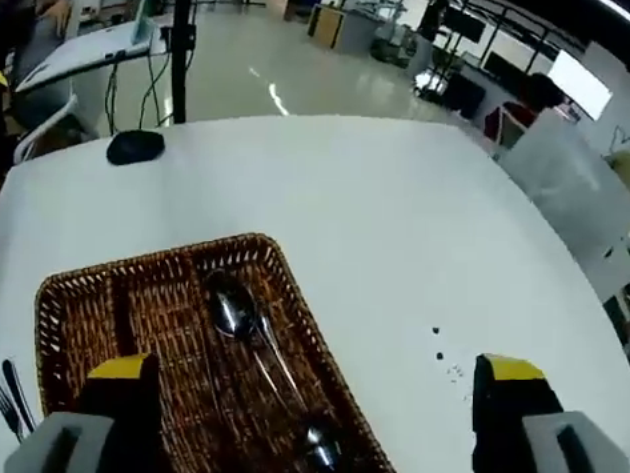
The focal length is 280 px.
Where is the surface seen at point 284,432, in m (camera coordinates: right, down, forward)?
(-0.026, 0.168, 0.198)

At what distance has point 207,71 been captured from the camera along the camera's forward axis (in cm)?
263.5

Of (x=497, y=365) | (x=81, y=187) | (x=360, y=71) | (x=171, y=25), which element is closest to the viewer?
(x=497, y=365)

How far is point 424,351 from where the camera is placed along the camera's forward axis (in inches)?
11.19

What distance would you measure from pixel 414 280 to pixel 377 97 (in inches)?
129.40

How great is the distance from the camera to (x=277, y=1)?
434.0cm

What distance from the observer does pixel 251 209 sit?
35.8cm

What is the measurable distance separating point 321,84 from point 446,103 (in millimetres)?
2128

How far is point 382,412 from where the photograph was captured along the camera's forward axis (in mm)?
232

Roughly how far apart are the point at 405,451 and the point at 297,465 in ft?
0.355

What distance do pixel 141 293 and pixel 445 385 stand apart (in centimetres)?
34.2

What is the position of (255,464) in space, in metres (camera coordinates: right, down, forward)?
(-0.049, 0.188, 0.173)

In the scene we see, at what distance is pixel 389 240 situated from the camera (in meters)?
0.382

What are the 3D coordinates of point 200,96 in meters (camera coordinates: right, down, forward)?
(-1.041, -1.285, 2.204)

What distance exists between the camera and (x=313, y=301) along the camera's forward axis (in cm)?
29.6

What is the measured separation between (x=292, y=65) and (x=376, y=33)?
216.8 cm

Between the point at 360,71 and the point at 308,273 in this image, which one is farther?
the point at 360,71

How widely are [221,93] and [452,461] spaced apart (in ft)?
9.251

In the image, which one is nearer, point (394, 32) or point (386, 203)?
point (386, 203)

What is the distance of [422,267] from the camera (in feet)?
1.202

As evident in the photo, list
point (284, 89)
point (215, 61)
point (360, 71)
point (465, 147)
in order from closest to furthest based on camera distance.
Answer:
point (465, 147) → point (284, 89) → point (215, 61) → point (360, 71)

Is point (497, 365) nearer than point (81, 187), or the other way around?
point (497, 365)

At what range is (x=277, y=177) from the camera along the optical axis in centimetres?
41.0
